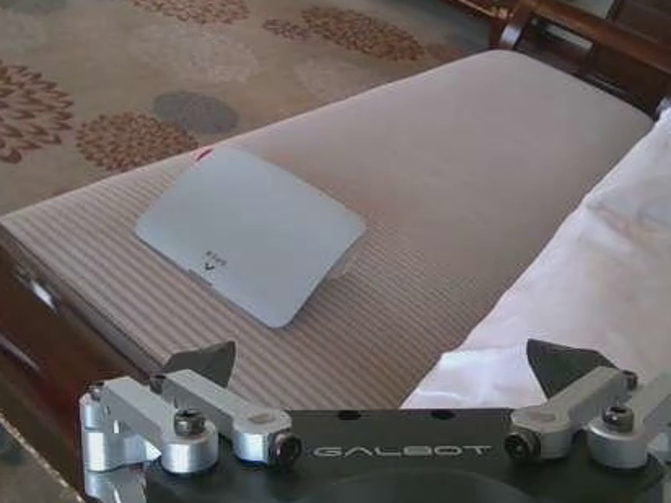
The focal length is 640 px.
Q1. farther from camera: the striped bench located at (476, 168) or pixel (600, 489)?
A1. the striped bench located at (476, 168)

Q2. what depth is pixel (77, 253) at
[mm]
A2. Pixel (77, 253) sits about 605 millimeters away.

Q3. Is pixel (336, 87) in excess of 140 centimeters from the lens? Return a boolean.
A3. true

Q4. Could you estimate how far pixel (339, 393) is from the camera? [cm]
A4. Maybe 55.7 centimeters.

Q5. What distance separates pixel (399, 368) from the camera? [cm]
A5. 60.1 centimeters or so.

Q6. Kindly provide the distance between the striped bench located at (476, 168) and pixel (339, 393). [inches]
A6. Around 21.1 inches, point to point.

